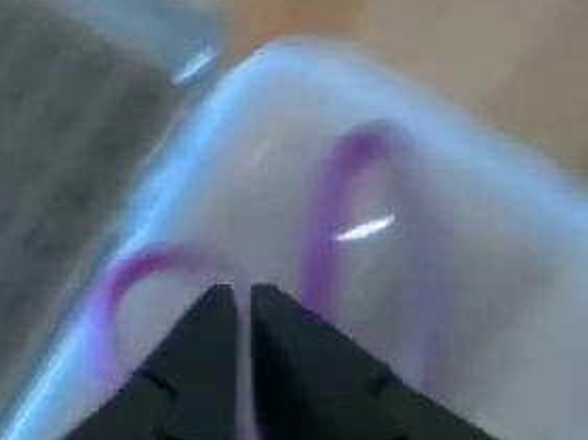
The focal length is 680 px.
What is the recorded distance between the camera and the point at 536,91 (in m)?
0.21

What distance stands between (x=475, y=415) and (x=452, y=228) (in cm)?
4.9

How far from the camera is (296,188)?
7.57 inches

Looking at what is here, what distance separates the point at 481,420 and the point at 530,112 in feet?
0.28

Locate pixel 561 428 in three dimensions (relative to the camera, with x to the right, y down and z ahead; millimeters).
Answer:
(68, 54, 189)

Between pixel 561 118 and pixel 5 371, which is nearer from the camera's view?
pixel 5 371

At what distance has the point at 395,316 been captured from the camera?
0.19 meters

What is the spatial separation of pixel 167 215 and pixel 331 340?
11.2cm

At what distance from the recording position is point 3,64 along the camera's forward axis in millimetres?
198

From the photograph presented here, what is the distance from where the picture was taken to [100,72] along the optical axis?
0.20 metres

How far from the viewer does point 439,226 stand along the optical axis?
7.63 inches

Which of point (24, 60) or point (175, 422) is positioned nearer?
point (175, 422)

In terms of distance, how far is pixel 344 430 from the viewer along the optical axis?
0.213 feet

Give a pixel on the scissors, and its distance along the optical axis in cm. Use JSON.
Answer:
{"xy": [353, 249], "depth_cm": 19.1}

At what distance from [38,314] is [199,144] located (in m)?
0.07

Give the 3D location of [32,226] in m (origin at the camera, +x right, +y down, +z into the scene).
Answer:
(-0.076, 0.002, 0.190)

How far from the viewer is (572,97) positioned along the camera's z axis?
20.7cm

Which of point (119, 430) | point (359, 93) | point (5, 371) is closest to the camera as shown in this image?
point (119, 430)
